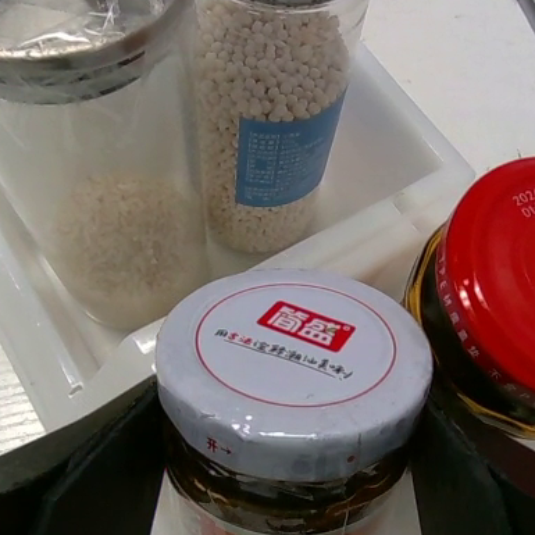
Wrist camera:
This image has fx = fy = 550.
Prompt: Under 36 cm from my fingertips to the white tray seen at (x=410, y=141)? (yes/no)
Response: yes

